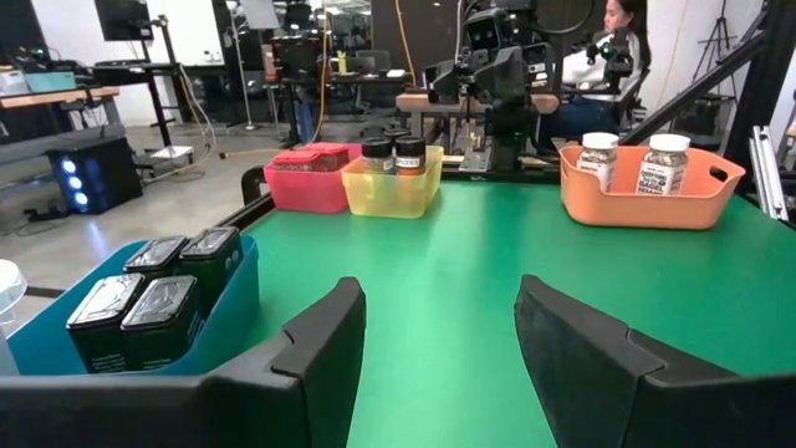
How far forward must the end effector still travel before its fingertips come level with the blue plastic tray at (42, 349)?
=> Roughly 142mm ahead of the tips.
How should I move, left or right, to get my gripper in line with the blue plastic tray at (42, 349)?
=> I'm going with left.
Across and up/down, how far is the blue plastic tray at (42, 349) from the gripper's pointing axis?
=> The gripper should go 269mm to the left and 124mm down.
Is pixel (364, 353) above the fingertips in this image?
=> No.
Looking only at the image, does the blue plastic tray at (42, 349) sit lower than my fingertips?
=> Yes.
